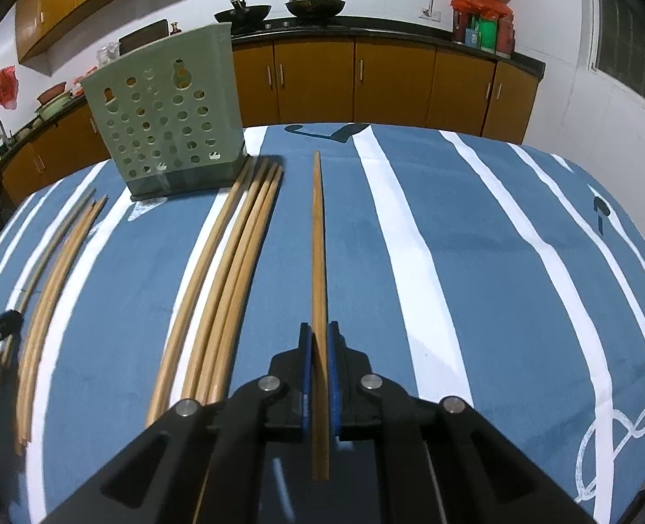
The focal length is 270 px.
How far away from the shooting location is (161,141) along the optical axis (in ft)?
0.605

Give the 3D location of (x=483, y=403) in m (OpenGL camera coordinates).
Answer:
(0.084, -0.073, -0.106)

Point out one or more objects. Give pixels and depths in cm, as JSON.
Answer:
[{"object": "green perforated utensil holder", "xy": [168, 116], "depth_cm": 16.8}]

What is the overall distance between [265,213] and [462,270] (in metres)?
0.146

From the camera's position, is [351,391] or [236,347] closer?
[351,391]

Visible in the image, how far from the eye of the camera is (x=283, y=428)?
5.9 cm

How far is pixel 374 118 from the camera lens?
127.8cm

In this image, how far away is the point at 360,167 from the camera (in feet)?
0.808

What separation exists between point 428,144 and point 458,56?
4.230 feet

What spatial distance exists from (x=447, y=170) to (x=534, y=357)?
0.673 feet

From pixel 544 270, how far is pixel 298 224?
0.664 feet

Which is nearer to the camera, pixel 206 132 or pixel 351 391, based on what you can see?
pixel 351 391

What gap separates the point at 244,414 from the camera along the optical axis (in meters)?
0.060

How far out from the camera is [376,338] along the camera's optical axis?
13.4cm

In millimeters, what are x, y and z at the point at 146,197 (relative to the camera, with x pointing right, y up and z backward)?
(-180, 66, -224)

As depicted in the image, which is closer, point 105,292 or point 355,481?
point 355,481

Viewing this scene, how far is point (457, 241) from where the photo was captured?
182 millimetres

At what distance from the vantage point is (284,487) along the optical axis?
3.35 inches
